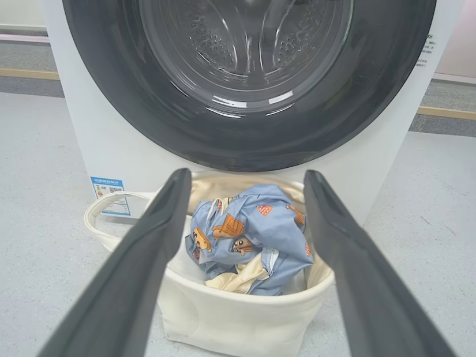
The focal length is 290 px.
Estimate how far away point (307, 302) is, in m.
0.36
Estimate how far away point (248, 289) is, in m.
0.43
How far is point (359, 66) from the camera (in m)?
0.41
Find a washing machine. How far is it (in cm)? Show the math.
Pixel: (248, 54)
Endpoints: (62, 83), (428, 83)
Span in pixels = 428 - 62 = 366 px
True span ≈ 60.6 cm
Distance = focal length · true span / span in pixels = 290 · 60.6 / 366 = 48.0 cm
